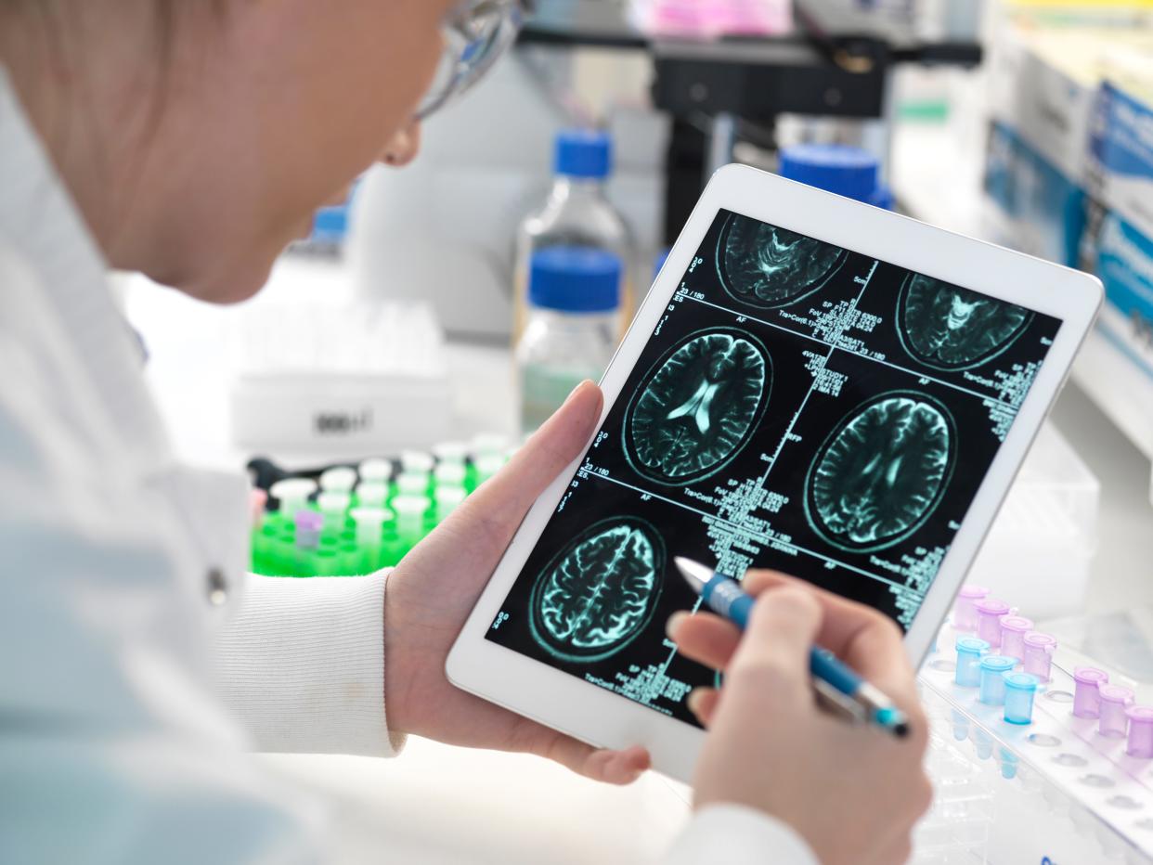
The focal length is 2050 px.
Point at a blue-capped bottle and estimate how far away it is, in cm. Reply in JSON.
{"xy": [576, 217], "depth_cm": 140.4}
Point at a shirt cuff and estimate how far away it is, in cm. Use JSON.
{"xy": [309, 665], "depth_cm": 93.6}
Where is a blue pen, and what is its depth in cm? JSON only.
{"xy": [819, 657], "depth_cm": 74.3}
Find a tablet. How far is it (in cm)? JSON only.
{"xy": [774, 447], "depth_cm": 86.5}
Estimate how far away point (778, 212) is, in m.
0.909
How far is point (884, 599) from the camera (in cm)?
82.9
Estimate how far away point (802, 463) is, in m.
0.858
